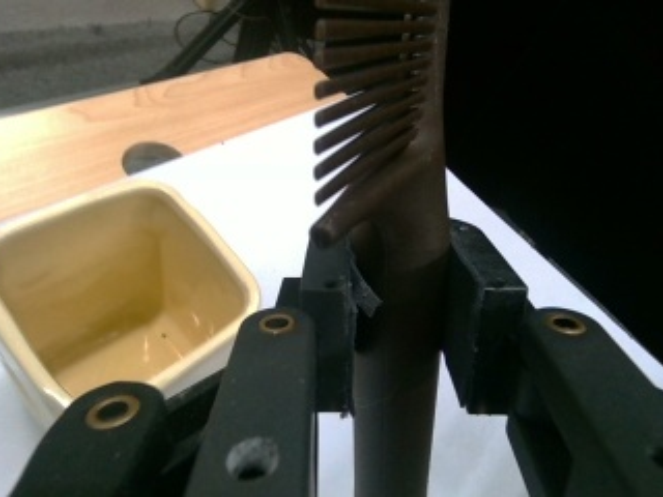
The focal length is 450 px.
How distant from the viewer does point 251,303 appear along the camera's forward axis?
0.594ft

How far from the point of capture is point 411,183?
0.082 meters

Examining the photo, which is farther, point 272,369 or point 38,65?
point 38,65

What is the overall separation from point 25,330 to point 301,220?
203 mm

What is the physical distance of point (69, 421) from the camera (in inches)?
2.25

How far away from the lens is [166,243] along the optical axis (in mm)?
219

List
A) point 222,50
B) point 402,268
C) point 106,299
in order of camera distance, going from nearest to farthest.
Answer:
1. point 402,268
2. point 106,299
3. point 222,50

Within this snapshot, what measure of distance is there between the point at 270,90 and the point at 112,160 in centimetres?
19.0

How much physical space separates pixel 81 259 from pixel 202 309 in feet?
0.194

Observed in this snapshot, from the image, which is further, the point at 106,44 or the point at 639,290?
the point at 106,44

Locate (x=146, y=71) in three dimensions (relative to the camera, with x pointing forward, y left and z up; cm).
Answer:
(144.6, 58.9, 56.4)

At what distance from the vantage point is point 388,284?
8.8 centimetres

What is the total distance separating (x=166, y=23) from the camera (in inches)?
63.87

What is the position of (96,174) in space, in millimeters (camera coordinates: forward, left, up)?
(346, 178, 56)

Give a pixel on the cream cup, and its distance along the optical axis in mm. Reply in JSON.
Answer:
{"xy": [114, 280], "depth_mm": 230}

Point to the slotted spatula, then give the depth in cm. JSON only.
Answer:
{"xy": [394, 156], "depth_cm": 8.1}

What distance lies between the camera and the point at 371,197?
0.078 meters

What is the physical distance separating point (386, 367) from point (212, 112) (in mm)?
390

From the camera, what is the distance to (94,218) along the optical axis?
0.617ft
